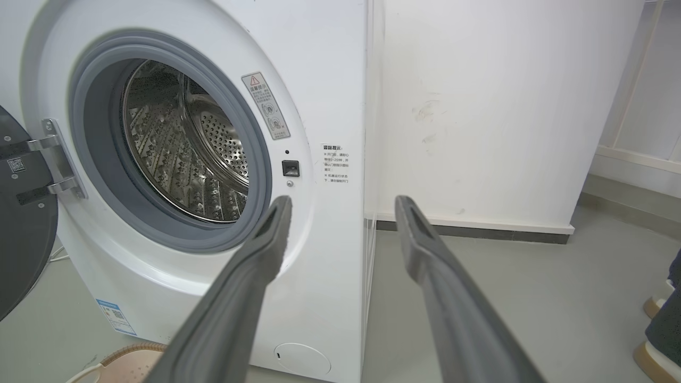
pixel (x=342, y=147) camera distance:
30 cm
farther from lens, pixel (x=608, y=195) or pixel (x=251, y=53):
pixel (x=608, y=195)
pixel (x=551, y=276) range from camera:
79 cm
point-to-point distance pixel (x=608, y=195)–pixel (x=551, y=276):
70 cm
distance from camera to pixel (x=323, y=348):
48 cm
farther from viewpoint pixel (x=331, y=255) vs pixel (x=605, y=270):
pixel (x=605, y=270)
